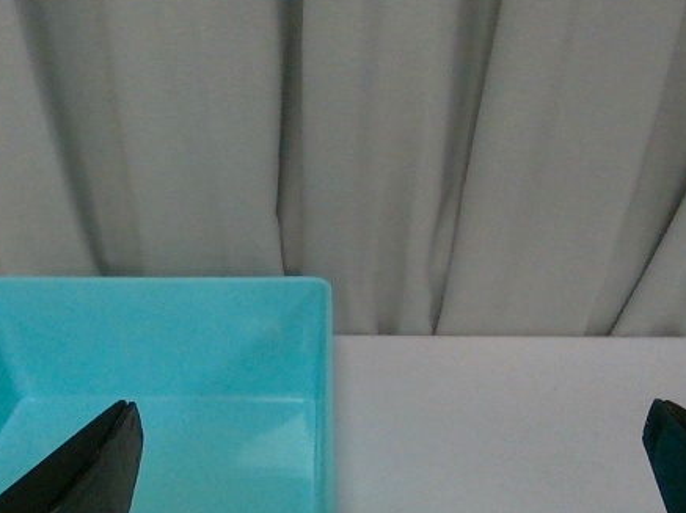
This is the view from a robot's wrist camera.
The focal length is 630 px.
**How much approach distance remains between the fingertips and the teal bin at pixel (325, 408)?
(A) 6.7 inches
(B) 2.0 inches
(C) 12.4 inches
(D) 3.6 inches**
A

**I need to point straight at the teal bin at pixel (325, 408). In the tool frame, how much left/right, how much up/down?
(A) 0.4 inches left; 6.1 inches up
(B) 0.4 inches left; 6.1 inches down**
B

